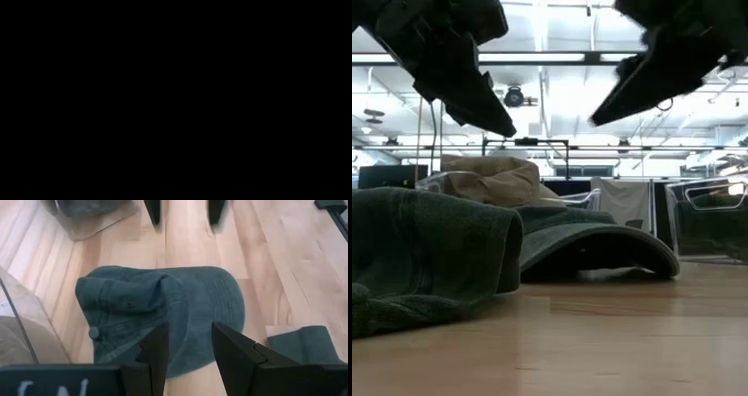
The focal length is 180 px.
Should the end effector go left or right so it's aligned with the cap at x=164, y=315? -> left
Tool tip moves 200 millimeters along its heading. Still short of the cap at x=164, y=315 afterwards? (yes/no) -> no
